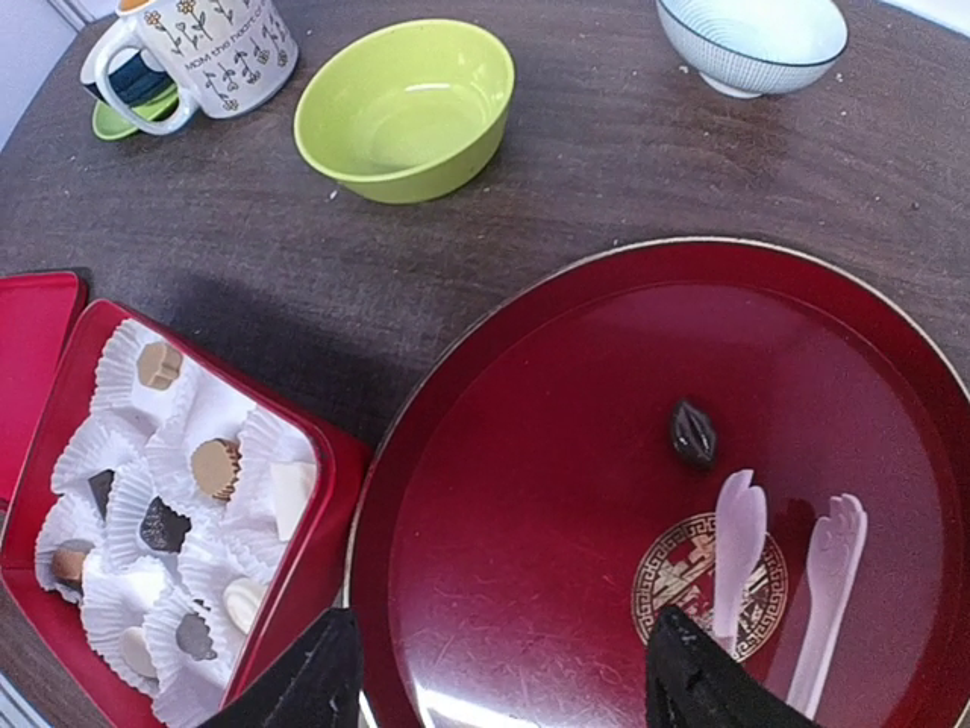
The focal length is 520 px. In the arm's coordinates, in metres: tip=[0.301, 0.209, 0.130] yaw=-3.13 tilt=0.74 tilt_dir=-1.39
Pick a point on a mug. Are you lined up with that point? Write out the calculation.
Mug: at (228, 52)
Spot straight below the gripper: (543, 576)
Offset right in the picture ≈ -0.177 m
Offset up in the picture ≈ 0.292 m
Picture right, in the arm's axes = (cos(yaw), sin(yaw)) = (cos(-3.13), sin(-3.13)) = (-1.000, -0.012)
Picture up, in the arm's axes = (-sin(yaw), cos(yaw)) = (0.012, -1.000)
Move = offset right × picture right + offset up × picture up = -0.177 × (-1.000, -0.012) + 0.292 × (0.012, -1.000) = (0.181, -0.290) m
Target = tip + move = (0.301, 0.209) + (0.181, -0.290) = (0.482, -0.081) m
Length of the move = √(0.181² + (-0.290)²) = 0.342 m
Lined up (within 0.02 m)? 0.342 ≥ 0.02, so no
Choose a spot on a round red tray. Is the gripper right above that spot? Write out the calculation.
Round red tray: at (534, 519)
Spot straight below the gripper: (543, 576)
Offset right in the picture ≈ -0.004 m
Offset up in the picture ≈ 0.025 m
Picture right, in the arm's axes = (cos(yaw), sin(yaw)) = (cos(-3.13), sin(-3.13)) = (-1.000, -0.012)
Picture up, in the arm's axes = (-sin(yaw), cos(yaw)) = (0.012, -1.000)
Move = offset right × picture right + offset up × picture up = -0.004 × (-1.000, -0.012) + 0.025 × (0.012, -1.000) = (0.004, -0.025) m
Target = tip + move = (0.301, 0.209) + (0.004, -0.025) = (0.305, 0.184) m
Length of the move = √(0.004² + (-0.025)²) = 0.025 m
Lined up (within 0.02 m)? 0.025 ≥ 0.02, so no
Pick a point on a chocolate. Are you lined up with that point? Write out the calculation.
Chocolate: at (162, 530)
Spot straight below the gripper: (543, 576)
Offset right in the picture ≈ -0.192 m
Offset up in the picture ≈ 0.011 m
Picture right, in the arm's axes = (cos(yaw), sin(yaw)) = (cos(-3.13), sin(-3.13)) = (-1.000, -0.012)
Picture up, in the arm's axes = (-sin(yaw), cos(yaw)) = (0.012, -1.000)
Move = offset right × picture right + offset up × picture up = -0.192 × (-1.000, -0.012) + 0.011 × (0.012, -1.000) = (0.192, -0.009) m
Target = tip + move = (0.301, 0.209) + (0.192, -0.009) = (0.493, 0.200) m
Length of the move = √(0.192² + (-0.009)²) = 0.192 m
Lined up (within 0.02 m)? 0.192 ≥ 0.02, so no
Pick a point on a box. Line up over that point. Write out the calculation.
Box: at (297, 598)
Spot straight below the gripper: (543, 576)
Offset right in the picture ≈ -0.093 m
Offset up in the picture ≈ -0.009 m
Picture right, in the arm's axes = (cos(yaw), sin(yaw)) = (cos(-3.13), sin(-3.13)) = (-1.000, -0.012)
Picture up, in the arm's axes = (-sin(yaw), cos(yaw)) = (0.012, -1.000)
Move = offset right × picture right + offset up × picture up = -0.093 × (-1.000, -0.012) + (-0.009) × (0.012, -1.000) = (0.093, 0.010) m
Target = tip + move = (0.301, 0.209) + (0.093, 0.010) = (0.394, 0.219) m
Length of the move = √(0.093² + 0.010²) = 0.094 m
Already lined up (within 0.02 m)? 0.094 ≥ 0.02, so no
